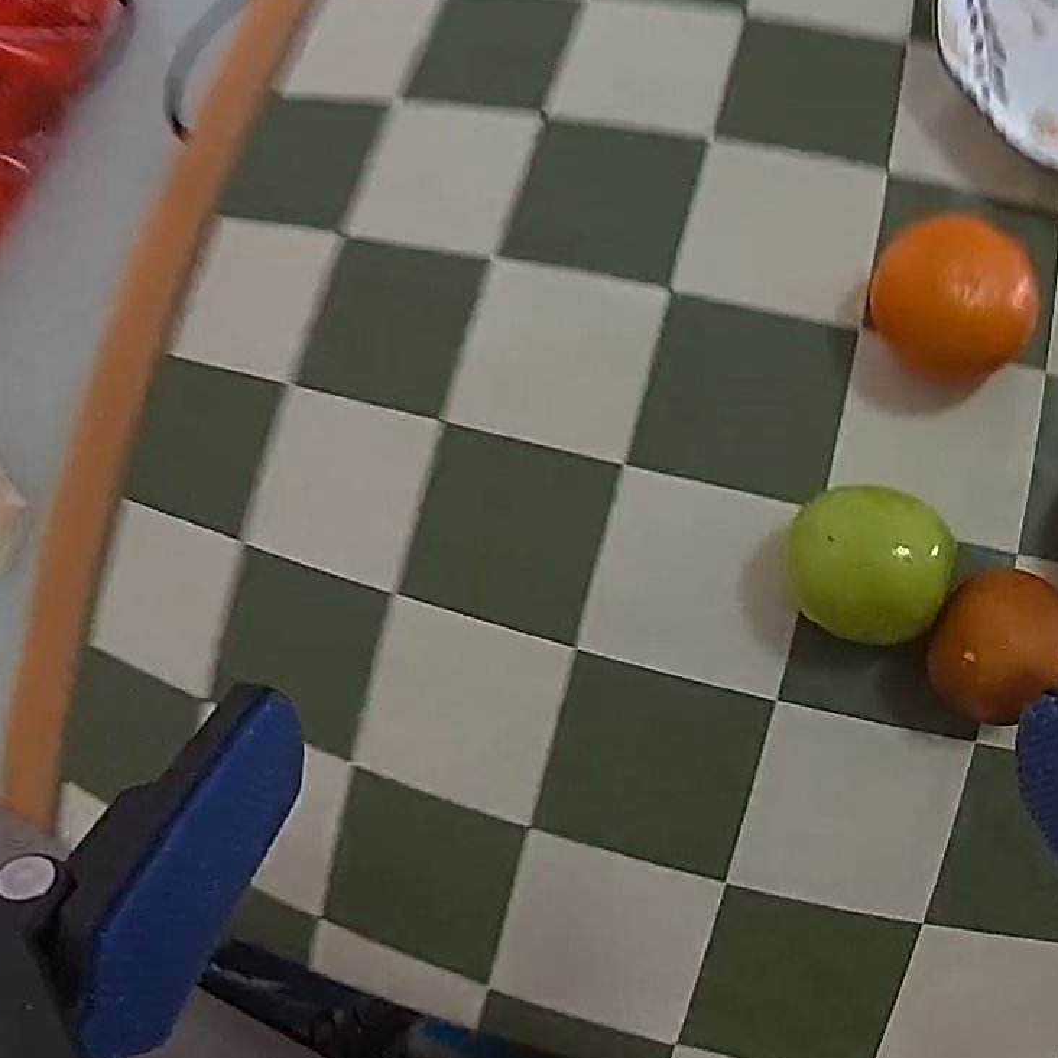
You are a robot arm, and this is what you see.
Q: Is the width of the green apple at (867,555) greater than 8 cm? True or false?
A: false
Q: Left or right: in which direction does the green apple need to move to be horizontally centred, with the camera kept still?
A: left
